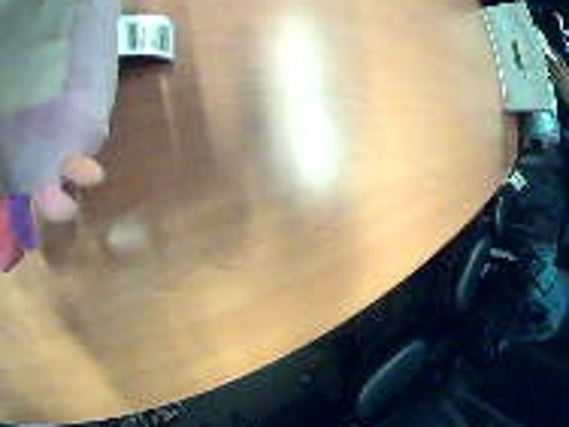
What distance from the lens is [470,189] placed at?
36.2cm

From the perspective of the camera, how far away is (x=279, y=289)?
0.192 m

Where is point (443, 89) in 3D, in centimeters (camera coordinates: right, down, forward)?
(23.7, -18.3, 26.8)

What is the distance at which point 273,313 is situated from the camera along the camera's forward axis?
0.637 feet

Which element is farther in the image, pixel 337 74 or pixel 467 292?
pixel 467 292

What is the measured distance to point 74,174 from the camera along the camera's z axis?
0.211 ft

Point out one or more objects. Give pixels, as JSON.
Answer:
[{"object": "small white label card", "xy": [146, 34]}, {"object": "pale box", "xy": [519, 52]}]

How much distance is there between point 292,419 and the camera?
1.339m

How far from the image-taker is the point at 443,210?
1.016ft

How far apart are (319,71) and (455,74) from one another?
1.003ft

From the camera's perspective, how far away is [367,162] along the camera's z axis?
0.699 ft

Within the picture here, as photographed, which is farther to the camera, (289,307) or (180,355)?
(289,307)

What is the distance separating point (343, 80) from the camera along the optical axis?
0.601ft

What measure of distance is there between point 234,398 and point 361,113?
5.038 ft

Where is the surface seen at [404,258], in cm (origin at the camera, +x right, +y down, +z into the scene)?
(15.7, 5.8, 27.6)

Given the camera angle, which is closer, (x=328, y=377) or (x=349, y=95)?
(x=349, y=95)

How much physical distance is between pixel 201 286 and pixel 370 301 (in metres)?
0.203
